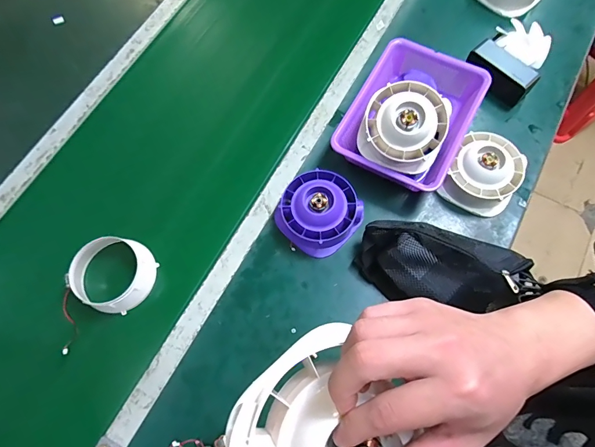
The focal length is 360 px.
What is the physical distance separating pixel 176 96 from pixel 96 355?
1.781 ft

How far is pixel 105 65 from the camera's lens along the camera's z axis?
2.569 ft

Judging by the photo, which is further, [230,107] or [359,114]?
[230,107]

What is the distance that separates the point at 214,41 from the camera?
0.834m

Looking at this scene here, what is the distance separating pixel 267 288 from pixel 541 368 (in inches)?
17.62

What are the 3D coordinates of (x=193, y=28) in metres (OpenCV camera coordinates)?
(-0.229, -0.432, 0.826)

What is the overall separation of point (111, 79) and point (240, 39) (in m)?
0.294

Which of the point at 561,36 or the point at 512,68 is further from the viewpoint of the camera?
the point at 561,36

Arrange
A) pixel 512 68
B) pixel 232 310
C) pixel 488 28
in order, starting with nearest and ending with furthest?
pixel 232 310
pixel 512 68
pixel 488 28

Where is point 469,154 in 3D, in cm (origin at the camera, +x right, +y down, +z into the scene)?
(29.2, -11.7, 61.4)

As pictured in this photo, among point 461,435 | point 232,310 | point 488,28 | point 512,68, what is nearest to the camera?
point 461,435

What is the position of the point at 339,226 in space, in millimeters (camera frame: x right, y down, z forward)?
(70, 6, 606)

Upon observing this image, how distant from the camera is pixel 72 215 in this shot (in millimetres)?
729

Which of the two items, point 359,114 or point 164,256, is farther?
point 164,256

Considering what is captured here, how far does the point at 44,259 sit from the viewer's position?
0.680 m

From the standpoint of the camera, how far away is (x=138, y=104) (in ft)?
2.610

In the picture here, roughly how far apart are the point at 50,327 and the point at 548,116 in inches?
38.94

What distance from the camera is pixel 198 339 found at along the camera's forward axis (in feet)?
1.955

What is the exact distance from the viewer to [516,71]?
0.667 metres

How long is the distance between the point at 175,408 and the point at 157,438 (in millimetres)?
47

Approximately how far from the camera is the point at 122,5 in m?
0.827

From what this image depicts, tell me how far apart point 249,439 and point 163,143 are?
726 mm

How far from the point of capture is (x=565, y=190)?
1404mm
